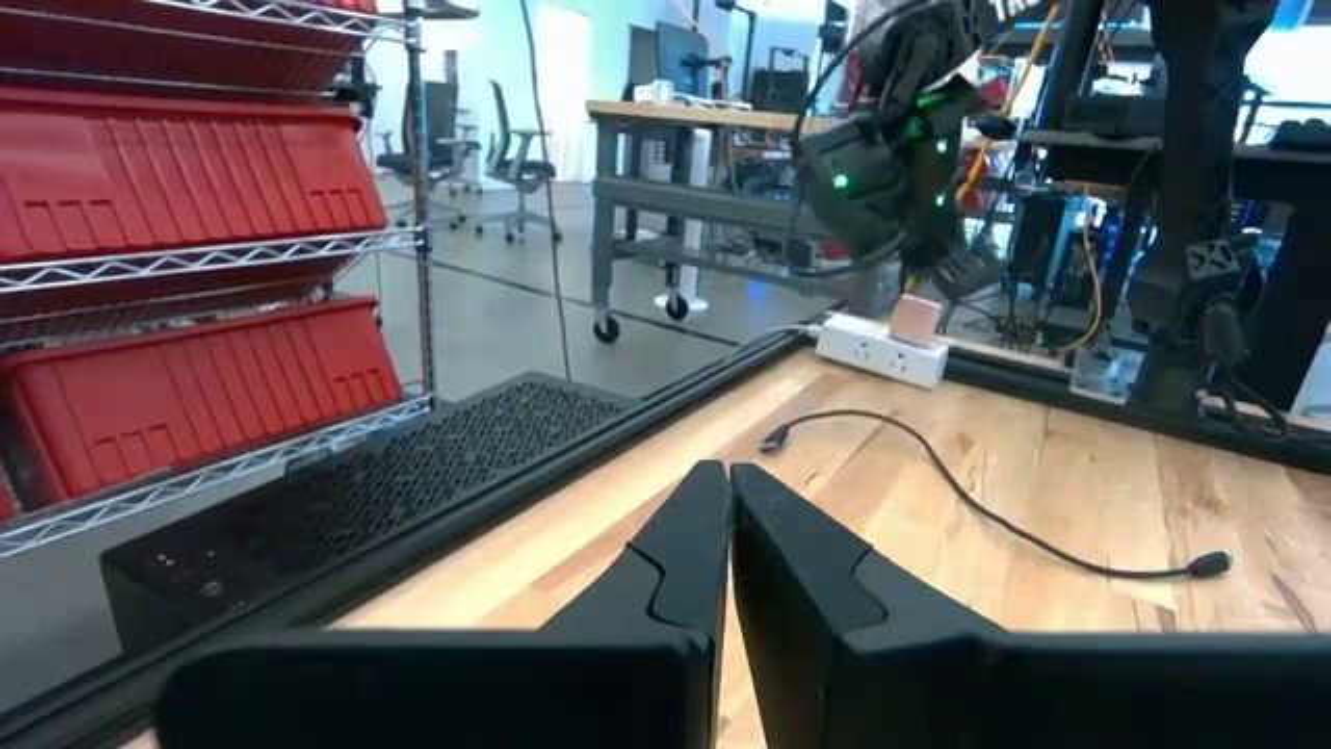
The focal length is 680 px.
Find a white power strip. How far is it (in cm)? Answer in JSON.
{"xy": [857, 344], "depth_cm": 73.8}
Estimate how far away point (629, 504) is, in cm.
45.6
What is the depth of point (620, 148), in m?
2.79
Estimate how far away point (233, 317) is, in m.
1.08
